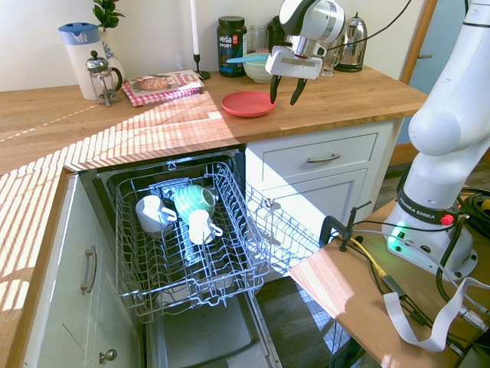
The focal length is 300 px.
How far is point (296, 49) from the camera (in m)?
0.889
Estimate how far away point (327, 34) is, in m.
0.790
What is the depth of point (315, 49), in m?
0.904
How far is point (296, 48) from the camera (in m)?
0.888
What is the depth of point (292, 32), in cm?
77.6
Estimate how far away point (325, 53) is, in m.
0.939
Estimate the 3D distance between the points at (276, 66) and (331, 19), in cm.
20.0
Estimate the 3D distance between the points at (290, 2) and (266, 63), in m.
0.199
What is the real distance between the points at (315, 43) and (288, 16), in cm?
18.0
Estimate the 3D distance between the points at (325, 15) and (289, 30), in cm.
9.6
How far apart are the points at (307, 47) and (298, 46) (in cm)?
2.5
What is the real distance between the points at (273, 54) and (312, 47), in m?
0.120
